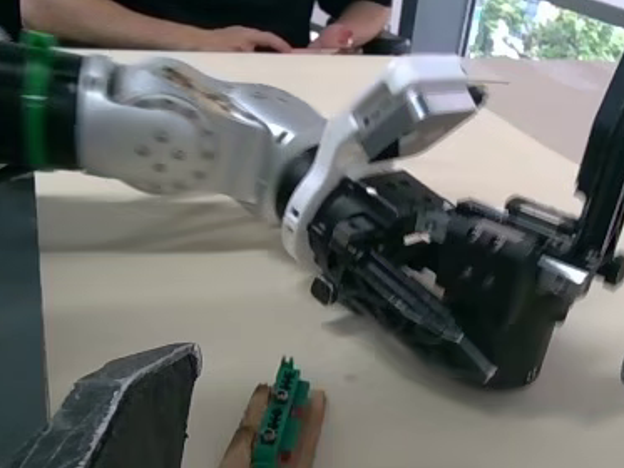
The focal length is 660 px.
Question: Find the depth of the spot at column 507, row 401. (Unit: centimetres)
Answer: Close to 25 centimetres.

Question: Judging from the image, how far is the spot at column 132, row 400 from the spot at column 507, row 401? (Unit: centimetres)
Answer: Around 21 centimetres.

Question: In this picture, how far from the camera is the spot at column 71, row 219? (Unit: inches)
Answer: Around 14 inches.

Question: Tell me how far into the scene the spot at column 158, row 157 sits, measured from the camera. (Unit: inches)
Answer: It's 13 inches away.

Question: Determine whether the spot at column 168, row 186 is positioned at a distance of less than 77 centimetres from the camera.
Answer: yes

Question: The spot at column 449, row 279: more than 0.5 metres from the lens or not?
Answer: no

